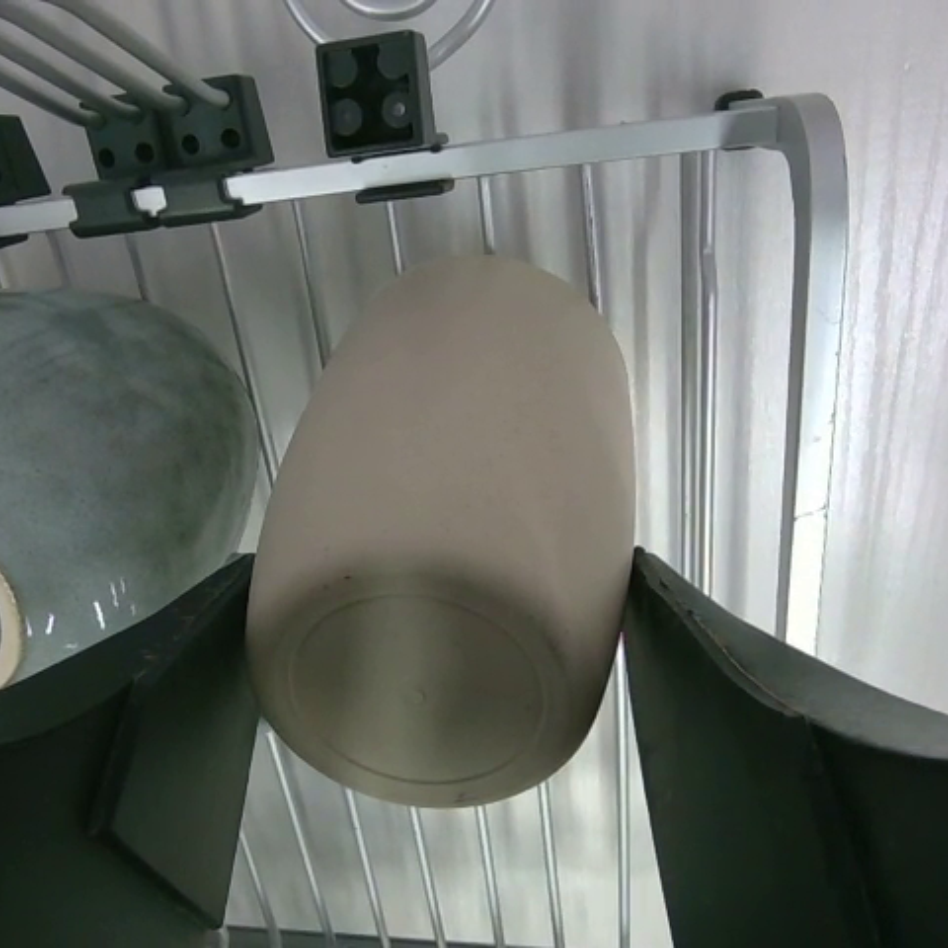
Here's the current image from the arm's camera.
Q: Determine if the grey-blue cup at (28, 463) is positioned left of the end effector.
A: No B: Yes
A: B
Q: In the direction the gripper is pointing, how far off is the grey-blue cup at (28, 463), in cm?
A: 1.0 cm
